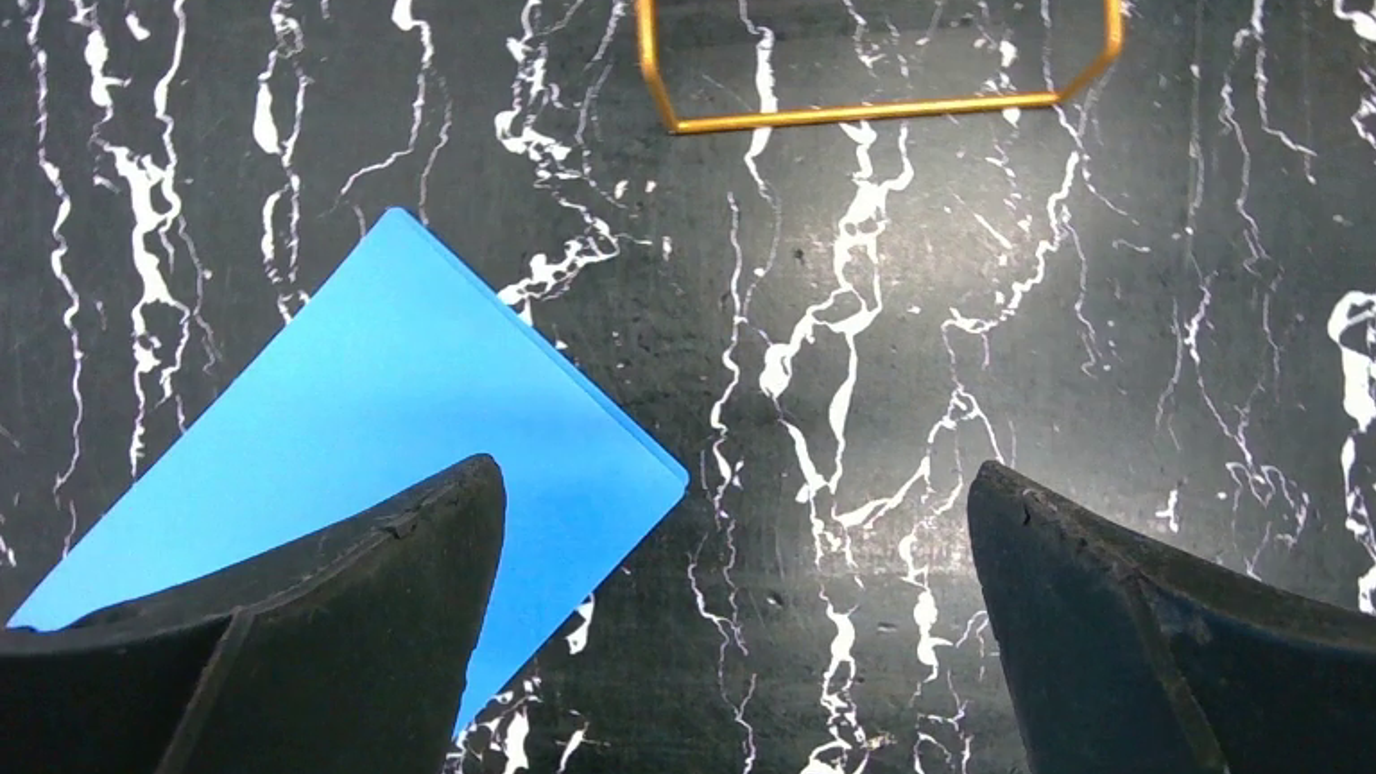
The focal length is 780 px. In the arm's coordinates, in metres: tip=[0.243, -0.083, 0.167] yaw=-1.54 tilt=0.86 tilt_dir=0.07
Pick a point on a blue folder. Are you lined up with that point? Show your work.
Blue folder: pixel (409, 378)
Spot straight below the gripper: (756, 422)
Offset right in the image ~ -0.136 m
Offset up in the image ~ 0.017 m
Image right, in the arm's axes = (cos(yaw), sin(yaw)) = (cos(-1.54), sin(-1.54)) = (0.031, -1.000)
Image up, in the arm's axes = (-sin(yaw), cos(yaw)) = (1.000, 0.031)
Move = offset right * image right + offset up * image up = -0.136 * (0.031, -1.000) + 0.017 * (1.000, 0.031) = (0.013, 0.137) m
Goal = tip + move = (0.243, -0.083) + (0.013, 0.137) = (0.256, 0.054) m
Length of the move = sqrt(0.013**2 + 0.137**2) = 0.138 m
Lined up (within 0.02 m)? 0.138 >= 0.02, so no
